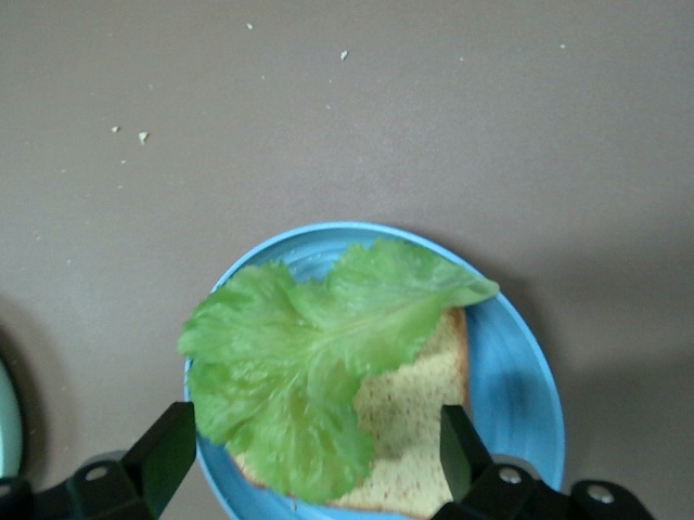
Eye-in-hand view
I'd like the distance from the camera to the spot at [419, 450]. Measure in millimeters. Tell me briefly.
The camera is 203 mm from the spot at [419, 450].

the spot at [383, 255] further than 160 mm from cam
Yes

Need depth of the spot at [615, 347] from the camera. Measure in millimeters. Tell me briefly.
The depth is 190 mm.

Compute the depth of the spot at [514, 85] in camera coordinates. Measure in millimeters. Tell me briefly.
It's roughly 195 mm from the lens.

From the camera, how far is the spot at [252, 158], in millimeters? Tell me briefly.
Estimated at 246 mm.

